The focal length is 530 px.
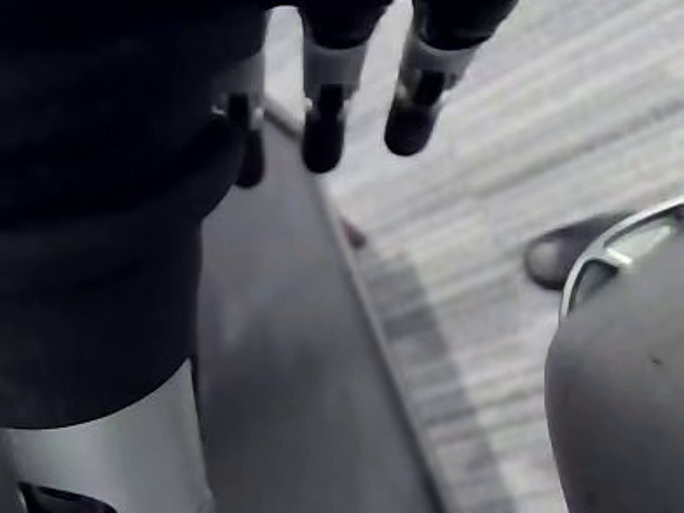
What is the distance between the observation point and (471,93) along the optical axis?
62.2 cm

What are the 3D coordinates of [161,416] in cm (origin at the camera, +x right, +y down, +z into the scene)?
(-3.3, 2.9, 9.4)

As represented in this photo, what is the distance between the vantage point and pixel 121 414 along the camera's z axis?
8.6 cm

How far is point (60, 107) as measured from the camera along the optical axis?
0.050 metres

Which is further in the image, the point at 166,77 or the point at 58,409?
the point at 58,409

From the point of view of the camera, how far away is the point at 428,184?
637mm

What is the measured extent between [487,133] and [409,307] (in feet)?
0.716

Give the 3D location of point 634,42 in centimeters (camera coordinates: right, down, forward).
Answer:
(29.3, -21.7, 56.1)

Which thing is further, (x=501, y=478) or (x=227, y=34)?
(x=501, y=478)

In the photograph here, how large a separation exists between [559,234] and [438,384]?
0.684 ft

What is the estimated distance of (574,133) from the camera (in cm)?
57.8

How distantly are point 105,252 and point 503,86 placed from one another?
617 mm

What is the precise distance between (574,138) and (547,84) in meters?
0.067

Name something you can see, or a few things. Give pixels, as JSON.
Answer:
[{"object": "dark panel", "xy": [311, 473]}]

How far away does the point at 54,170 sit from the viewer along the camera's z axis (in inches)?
2.13

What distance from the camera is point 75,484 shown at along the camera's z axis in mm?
88

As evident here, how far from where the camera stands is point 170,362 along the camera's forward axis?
90 millimetres

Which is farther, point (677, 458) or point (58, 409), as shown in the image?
point (677, 458)
